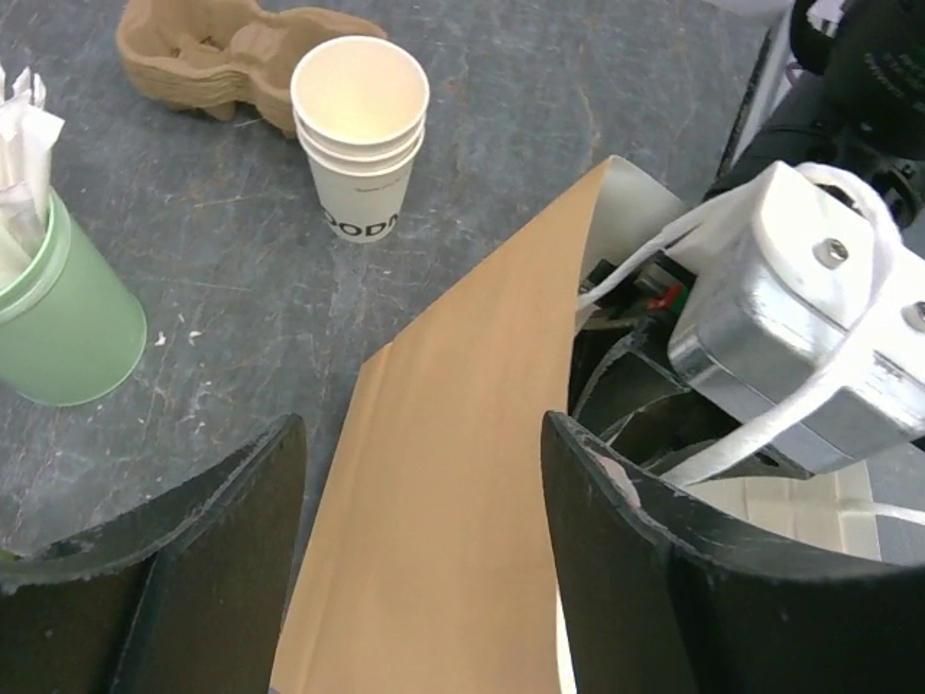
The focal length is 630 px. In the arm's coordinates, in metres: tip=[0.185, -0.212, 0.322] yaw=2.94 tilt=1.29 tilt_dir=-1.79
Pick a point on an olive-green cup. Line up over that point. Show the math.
Olive-green cup: pixel (55, 333)
Going straight down, the gripper lands at: (400, 552)
Gap right in the picture ≈ -0.207 m
Gap up in the picture ≈ 0.115 m
Picture right, in the arm's axes = (cos(yaw), sin(yaw)) = (cos(2.94), sin(2.94)) = (-0.980, 0.200)
Picture up, in the arm's axes = (-sin(yaw), cos(yaw)) = (-0.200, -0.980)
Move = gap right × picture right + gap up × picture up = -0.207 × (-0.980, 0.200) + 0.115 × (-0.200, -0.980) = (0.180, -0.154) m
New position = tip + move = (0.185, -0.212) + (0.180, -0.154) = (0.365, -0.366) m
Distance to move = √(0.180² + (-0.154)²) = 0.237 m
Lined up already (within 0.02 m)? 0.237 ≥ 0.02, so no
